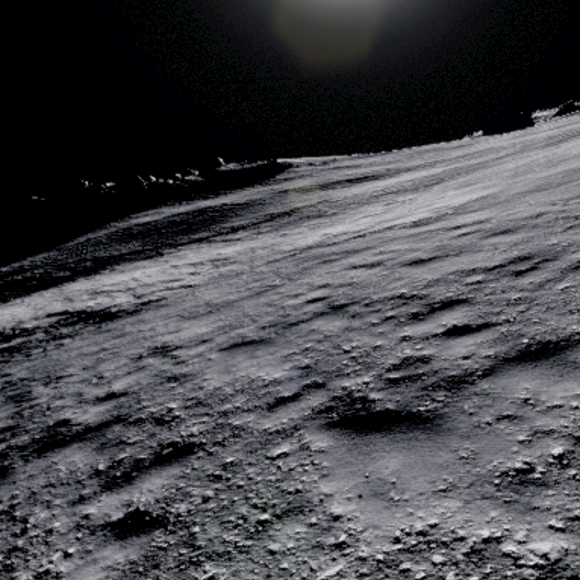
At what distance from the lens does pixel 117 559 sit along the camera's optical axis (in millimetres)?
4105

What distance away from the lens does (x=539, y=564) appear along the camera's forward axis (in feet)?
8.83

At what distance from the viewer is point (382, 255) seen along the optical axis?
11.9 m

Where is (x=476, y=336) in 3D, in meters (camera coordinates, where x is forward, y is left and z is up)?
(5.57, -2.14, -0.53)

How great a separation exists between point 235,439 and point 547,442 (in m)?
3.03

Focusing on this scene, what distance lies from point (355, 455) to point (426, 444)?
617 millimetres

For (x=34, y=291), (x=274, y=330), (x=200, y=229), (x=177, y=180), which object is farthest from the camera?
(x=177, y=180)

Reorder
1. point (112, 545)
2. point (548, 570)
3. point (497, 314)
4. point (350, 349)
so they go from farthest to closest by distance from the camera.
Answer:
point (350, 349) → point (497, 314) → point (112, 545) → point (548, 570)

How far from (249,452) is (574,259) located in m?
5.30

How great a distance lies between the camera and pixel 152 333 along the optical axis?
11918 mm

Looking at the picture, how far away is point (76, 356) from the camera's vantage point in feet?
40.8

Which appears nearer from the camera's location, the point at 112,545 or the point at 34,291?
the point at 112,545

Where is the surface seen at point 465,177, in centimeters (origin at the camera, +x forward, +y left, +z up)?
(2631, -964, 618)

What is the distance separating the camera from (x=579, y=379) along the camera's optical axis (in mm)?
4133

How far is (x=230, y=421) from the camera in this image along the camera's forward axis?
571cm

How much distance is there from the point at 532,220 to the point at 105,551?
9690 mm

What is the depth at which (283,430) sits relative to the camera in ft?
16.6

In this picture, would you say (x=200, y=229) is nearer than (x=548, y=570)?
No

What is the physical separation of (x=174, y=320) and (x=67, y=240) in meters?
49.4

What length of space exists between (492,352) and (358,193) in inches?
1306

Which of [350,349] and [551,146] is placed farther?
[551,146]

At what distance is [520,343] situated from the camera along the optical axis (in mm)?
5079

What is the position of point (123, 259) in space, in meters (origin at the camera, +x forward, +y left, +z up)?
(36.85, 12.65, 2.35)
